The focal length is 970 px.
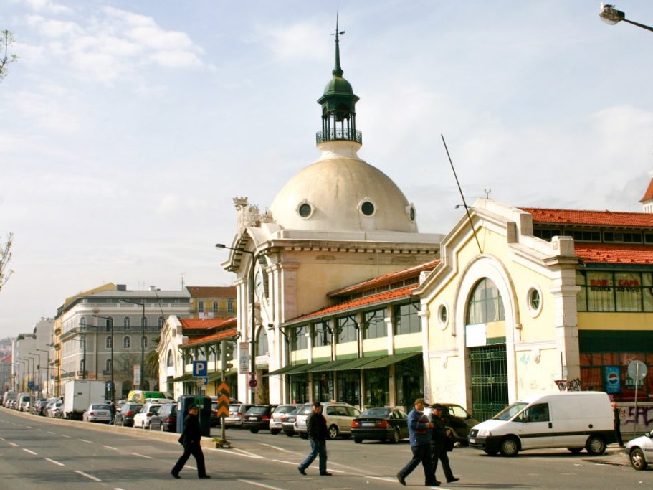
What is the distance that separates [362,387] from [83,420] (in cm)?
2418

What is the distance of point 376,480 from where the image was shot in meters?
19.1

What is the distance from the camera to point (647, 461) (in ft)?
68.6

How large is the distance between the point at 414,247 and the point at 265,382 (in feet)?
43.3

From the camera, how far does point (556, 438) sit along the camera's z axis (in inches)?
1025

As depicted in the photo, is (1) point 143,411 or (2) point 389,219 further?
(2) point 389,219

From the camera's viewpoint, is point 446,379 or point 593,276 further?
point 446,379

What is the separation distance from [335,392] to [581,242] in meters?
17.5

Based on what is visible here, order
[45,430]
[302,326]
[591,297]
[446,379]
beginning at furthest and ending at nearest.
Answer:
1. [302,326]
2. [45,430]
3. [446,379]
4. [591,297]

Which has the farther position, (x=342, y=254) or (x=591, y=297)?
(x=342, y=254)

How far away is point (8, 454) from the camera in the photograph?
2786cm

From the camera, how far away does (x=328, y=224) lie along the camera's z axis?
200ft

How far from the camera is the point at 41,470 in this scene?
71.8ft

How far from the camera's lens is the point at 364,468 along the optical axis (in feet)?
73.4

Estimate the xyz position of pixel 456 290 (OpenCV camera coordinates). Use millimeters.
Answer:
(5183, 1804, 38613)

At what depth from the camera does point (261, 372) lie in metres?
63.3

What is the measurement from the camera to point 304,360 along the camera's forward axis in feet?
182

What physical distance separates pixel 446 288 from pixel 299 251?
21.2m

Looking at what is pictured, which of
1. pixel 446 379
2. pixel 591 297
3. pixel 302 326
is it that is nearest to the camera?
pixel 591 297

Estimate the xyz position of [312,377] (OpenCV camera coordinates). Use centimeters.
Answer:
(-75, 727, 5339)

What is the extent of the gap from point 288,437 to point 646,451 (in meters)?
19.8

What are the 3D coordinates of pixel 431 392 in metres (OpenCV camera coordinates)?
(4.37, 6.12, 40.09)

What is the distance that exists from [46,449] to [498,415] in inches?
551
